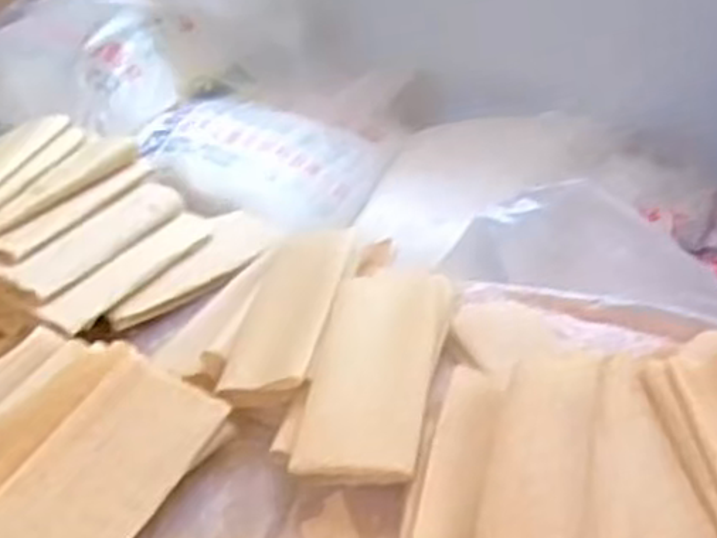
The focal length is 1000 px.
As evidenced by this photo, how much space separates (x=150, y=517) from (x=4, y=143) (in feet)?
1.910

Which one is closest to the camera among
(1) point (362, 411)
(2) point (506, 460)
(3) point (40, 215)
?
(2) point (506, 460)

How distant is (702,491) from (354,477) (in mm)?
289

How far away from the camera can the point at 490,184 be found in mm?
1683

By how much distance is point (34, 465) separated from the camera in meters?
0.850

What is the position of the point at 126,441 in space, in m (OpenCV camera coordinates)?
(-0.201, 0.151, 0.871)

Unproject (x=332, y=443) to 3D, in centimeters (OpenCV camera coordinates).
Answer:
(-2.3, 15.3, 86.6)

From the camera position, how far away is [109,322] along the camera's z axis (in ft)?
3.595

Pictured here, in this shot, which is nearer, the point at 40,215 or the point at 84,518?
the point at 84,518

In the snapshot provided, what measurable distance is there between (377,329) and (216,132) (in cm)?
84.9

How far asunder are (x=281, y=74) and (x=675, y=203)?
74.0cm

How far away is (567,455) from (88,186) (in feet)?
2.272

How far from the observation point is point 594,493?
0.746 m

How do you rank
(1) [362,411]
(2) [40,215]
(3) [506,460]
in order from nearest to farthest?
(3) [506,460]
(1) [362,411]
(2) [40,215]

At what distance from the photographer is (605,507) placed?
73.1cm

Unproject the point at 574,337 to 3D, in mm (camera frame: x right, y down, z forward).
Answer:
(226, 73, 1037)

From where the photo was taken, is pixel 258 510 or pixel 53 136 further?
pixel 53 136

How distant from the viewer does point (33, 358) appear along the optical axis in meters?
0.955

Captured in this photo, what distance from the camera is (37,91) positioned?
69.14 inches

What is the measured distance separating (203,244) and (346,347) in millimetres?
344

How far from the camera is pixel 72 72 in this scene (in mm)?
1758

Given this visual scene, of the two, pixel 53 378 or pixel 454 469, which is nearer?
pixel 454 469

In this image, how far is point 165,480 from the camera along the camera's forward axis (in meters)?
0.859
